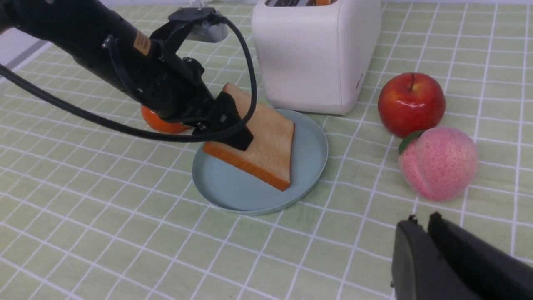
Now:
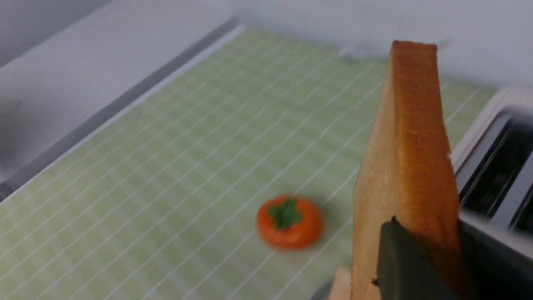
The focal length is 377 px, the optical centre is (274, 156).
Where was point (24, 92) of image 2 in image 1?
out of view
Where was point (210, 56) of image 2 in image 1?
hidden
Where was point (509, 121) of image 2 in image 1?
out of view
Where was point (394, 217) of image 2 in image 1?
on the gripper
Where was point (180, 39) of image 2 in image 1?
hidden
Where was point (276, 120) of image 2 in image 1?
hidden
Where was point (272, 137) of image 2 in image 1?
hidden
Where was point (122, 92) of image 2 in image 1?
out of view
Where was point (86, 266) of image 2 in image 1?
out of view
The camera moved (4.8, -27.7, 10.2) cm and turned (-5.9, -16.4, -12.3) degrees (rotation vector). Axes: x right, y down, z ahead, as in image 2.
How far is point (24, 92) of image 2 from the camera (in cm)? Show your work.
In image 1: out of view, so can't triangulate
Estimated depth: about 111.3 cm
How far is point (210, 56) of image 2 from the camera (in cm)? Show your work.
In image 1: hidden, so can't triangulate
Estimated depth: about 97.2 cm
